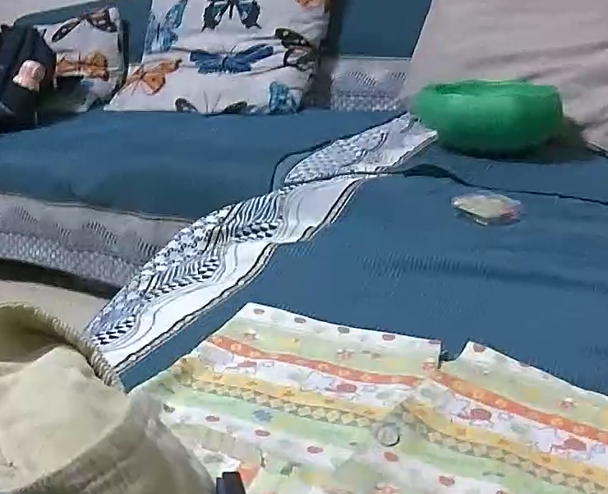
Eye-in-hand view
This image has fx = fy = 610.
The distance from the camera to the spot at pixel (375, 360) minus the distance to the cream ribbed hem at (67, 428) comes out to 32.1 cm.
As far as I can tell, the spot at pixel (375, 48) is 152.6 cm from the camera.
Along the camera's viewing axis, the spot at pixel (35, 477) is 7.9 cm out.
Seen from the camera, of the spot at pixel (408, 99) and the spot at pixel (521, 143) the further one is the spot at pixel (408, 99).
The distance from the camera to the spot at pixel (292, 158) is 102.8 cm.
